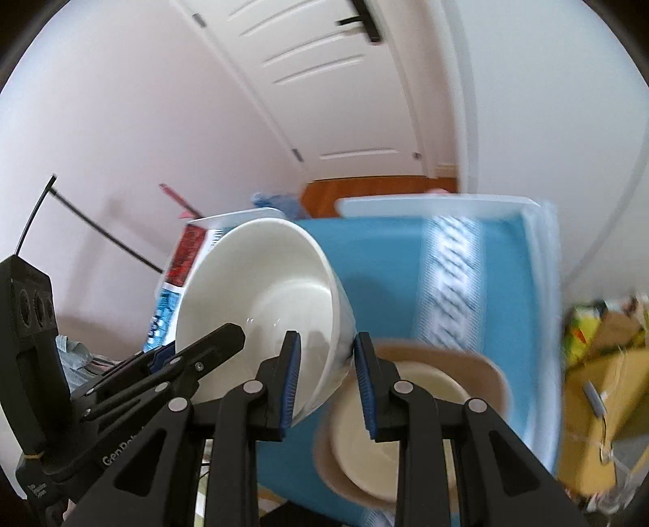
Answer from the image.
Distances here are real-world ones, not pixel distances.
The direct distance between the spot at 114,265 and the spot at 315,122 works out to 114.8 cm.
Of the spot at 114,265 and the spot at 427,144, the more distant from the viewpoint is the spot at 427,144.
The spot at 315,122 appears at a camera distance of 113.0 cm.
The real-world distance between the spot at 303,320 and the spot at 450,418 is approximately 10.8 cm.
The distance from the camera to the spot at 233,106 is 96.1 cm.
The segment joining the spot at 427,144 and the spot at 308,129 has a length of 63.7 cm.
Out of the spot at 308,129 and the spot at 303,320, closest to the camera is the spot at 303,320.
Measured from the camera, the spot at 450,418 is 6.2 cm away.
